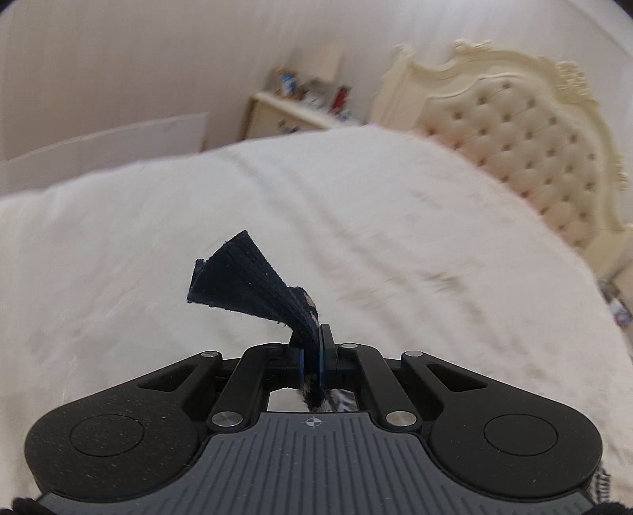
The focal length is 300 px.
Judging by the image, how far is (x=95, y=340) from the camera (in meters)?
0.180

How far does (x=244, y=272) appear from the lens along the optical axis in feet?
0.292

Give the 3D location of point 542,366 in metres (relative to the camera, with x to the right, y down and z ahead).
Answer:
(0.450, 0.192, 0.438)

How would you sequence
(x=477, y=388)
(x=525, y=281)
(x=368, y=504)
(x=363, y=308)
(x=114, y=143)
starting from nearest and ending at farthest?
(x=368, y=504) → (x=477, y=388) → (x=363, y=308) → (x=525, y=281) → (x=114, y=143)

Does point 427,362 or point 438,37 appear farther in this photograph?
point 438,37

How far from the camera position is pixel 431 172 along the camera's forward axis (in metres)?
0.923

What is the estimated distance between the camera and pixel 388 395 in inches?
2.76

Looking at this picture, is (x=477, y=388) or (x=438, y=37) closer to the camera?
(x=477, y=388)

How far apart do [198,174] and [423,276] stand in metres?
0.383

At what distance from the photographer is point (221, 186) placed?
0.390 m

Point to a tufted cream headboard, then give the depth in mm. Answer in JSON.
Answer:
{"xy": [533, 138], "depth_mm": 996}

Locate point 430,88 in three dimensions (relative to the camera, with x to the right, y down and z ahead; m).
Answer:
(0.557, -0.891, 1.170)

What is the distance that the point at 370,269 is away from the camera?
0.423 meters

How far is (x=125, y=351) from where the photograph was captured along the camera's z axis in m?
0.190

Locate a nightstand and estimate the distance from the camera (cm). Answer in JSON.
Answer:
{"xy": [285, 115], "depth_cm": 128.1}

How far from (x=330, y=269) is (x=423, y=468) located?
344mm

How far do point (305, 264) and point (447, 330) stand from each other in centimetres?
22.9

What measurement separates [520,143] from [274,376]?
4.904 feet

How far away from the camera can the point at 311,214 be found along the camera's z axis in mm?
454
